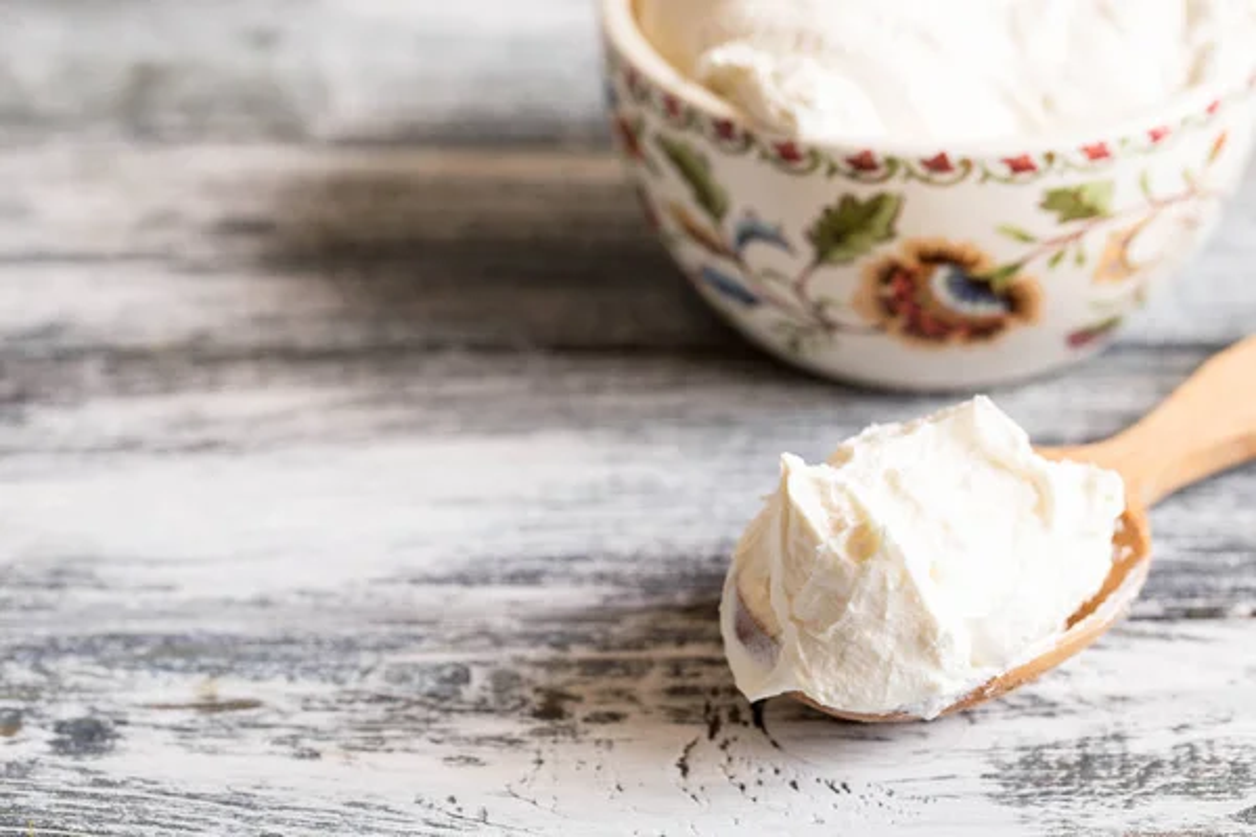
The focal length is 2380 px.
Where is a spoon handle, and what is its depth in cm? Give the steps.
Location: (1190, 430)
Edges: (1127, 482), (1254, 375)
Span in pixels = √((1254 − 1127)² + (482 − 375)²) = 166 px
Real span ≈ 2.7 cm
Distance = focal length × real span ÷ span in pixels = 2380 × 2.7 ÷ 166 = 38.7 cm
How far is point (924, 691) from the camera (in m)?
0.336
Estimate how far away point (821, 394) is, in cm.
42.5
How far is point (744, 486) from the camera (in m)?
0.407
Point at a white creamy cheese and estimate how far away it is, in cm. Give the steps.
Location: (917, 561)
Edges: (725, 641), (1118, 482)
Span in pixels = √((1118 − 725)² + (641 − 482)²) = 424 px
Real span ≈ 6.1 cm
Distance = focal length × real span ÷ span in pixels = 2380 × 6.1 ÷ 424 = 34.2 cm
